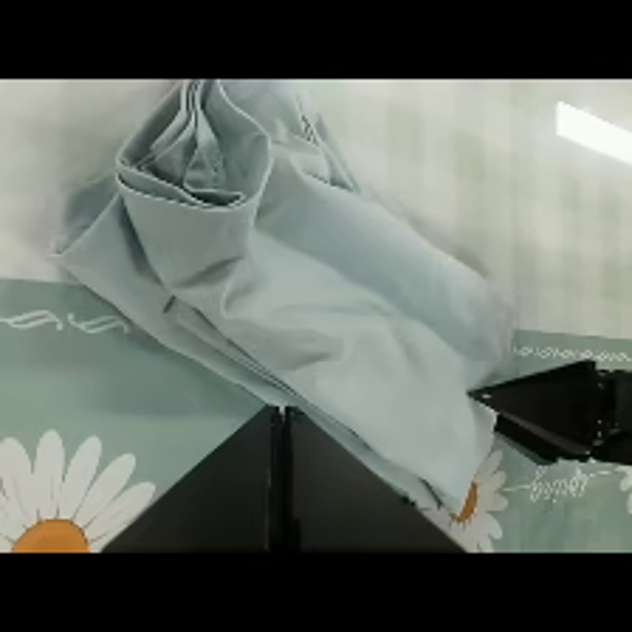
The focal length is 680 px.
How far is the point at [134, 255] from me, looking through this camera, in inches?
I'd say 13.8 inches.
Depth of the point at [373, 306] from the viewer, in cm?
The camera is 45.4 centimetres from the point at [373, 306].
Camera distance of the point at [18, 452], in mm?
The camera is 312 millimetres from the point at [18, 452].
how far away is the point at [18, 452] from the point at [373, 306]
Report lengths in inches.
Best guess: 9.5 inches.
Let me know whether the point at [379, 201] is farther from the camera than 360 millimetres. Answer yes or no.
Yes
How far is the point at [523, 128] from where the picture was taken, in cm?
Around 60.1 centimetres.
